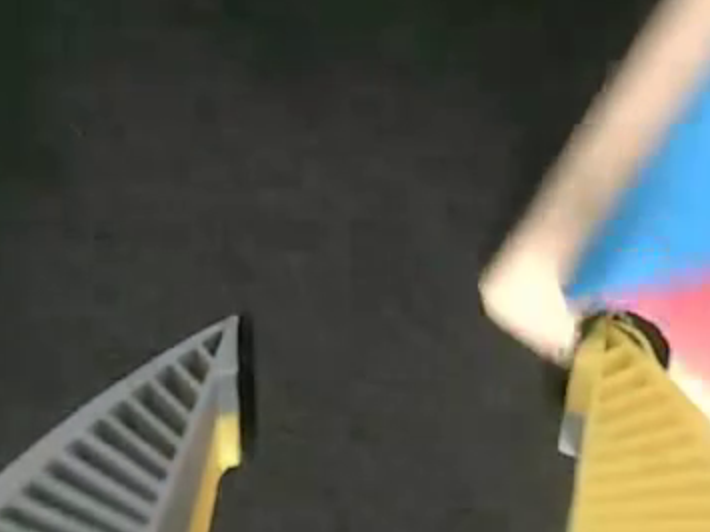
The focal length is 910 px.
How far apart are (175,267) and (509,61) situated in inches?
2.75

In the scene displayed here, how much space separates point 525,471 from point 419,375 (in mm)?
25

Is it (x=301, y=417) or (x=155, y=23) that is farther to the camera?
(x=301, y=417)

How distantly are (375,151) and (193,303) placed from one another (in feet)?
0.150

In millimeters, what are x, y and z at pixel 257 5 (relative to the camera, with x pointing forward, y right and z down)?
(145, -16, -42)

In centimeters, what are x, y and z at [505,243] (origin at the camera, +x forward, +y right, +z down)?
(15.2, 2.5, -0.4)

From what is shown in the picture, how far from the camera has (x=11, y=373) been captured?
0.594ft

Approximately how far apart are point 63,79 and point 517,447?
0.103 meters

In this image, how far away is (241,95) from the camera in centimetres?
15.2

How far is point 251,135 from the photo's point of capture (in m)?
0.154

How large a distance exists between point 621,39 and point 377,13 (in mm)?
37

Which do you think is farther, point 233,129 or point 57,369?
point 57,369

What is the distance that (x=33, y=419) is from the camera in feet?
0.604

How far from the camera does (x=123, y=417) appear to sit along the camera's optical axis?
0.346 ft

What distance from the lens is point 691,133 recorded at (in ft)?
0.450

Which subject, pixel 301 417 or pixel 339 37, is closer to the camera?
pixel 339 37

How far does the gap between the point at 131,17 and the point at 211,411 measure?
75mm

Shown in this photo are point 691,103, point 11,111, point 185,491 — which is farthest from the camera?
point 11,111

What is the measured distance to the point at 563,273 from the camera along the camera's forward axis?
0.486 feet

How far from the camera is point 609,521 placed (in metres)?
0.092

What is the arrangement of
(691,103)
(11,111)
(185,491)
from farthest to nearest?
(11,111) > (691,103) > (185,491)

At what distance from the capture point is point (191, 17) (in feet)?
0.486

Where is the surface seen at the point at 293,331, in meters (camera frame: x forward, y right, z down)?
(0.165, -0.011, 0.012)
